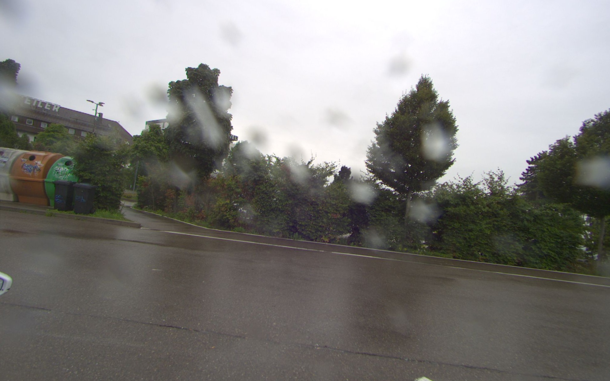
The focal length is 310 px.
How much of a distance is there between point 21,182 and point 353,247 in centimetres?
1110

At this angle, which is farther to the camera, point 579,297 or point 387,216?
point 387,216

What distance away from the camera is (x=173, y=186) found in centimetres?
1471

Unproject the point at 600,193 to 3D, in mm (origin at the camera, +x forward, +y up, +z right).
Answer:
(11418, 197, 10711)

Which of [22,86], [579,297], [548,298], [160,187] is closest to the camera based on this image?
[548,298]

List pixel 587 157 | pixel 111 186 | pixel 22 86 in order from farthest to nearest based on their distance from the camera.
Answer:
pixel 22 86
pixel 587 157
pixel 111 186

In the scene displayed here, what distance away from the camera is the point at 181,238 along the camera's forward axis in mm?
8378

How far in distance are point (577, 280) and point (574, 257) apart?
2.59 meters

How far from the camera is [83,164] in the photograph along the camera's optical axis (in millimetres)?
10109

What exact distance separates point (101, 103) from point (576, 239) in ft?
151

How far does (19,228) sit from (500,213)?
14.4 m

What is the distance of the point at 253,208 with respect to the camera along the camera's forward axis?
11324 millimetres

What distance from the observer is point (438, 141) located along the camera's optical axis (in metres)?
11.2

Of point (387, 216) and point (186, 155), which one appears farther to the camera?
point (186, 155)

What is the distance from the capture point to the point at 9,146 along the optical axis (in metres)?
11.9

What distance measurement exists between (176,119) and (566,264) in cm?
1644

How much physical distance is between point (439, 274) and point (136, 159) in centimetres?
2619

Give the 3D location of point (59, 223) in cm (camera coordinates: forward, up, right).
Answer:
(825, -63, -649)

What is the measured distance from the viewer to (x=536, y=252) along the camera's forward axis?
42.4 ft

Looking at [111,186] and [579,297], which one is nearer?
[579,297]

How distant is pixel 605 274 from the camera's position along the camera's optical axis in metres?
11.9

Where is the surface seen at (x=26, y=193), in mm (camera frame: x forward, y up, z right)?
(10188, 170, -9085)

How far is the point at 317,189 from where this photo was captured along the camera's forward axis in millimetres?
11631
